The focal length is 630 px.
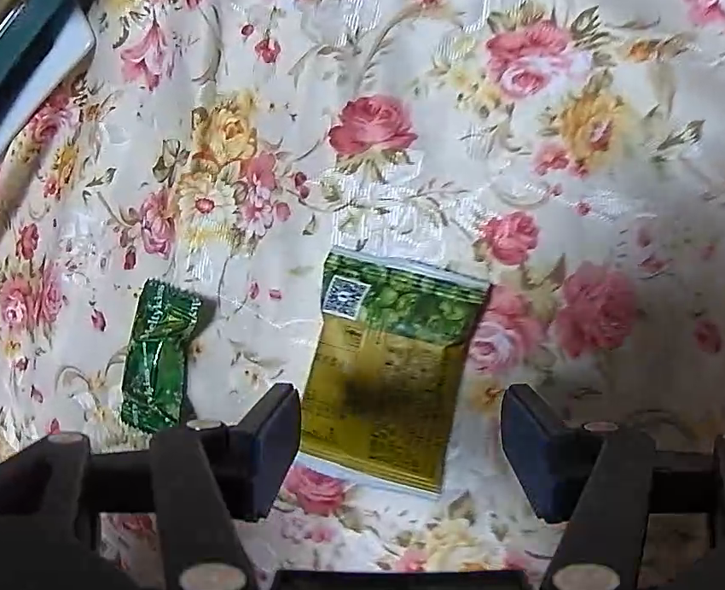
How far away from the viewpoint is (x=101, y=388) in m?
0.250

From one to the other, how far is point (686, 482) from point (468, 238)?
0.119 m

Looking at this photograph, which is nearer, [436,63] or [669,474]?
[669,474]

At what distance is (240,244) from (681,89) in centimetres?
15.4

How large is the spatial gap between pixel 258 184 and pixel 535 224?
0.097m

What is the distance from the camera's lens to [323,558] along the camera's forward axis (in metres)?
0.209

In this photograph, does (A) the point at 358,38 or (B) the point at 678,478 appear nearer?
(B) the point at 678,478

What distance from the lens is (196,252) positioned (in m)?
0.228

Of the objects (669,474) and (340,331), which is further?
(340,331)

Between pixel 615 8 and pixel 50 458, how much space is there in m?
0.185

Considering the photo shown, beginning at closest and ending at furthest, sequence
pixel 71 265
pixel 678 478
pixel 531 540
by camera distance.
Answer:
pixel 678 478 < pixel 531 540 < pixel 71 265

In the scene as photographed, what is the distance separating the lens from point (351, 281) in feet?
0.662

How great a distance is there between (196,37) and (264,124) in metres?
0.046

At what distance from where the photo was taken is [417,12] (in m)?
0.196

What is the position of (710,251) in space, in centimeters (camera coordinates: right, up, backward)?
(9.7, 1.1, -15.9)

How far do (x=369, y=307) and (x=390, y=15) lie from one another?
97mm

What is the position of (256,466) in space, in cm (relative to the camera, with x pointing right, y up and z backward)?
(-1.8, -2.9, -10.4)

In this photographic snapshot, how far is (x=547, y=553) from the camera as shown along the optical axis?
179 millimetres

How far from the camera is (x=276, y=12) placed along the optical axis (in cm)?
21.6

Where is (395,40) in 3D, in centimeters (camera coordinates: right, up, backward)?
(1.0, 8.4, -19.9)

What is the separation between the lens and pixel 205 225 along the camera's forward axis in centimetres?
22.7

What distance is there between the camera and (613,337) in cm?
17.3

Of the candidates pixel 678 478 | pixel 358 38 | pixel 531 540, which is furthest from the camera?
pixel 358 38
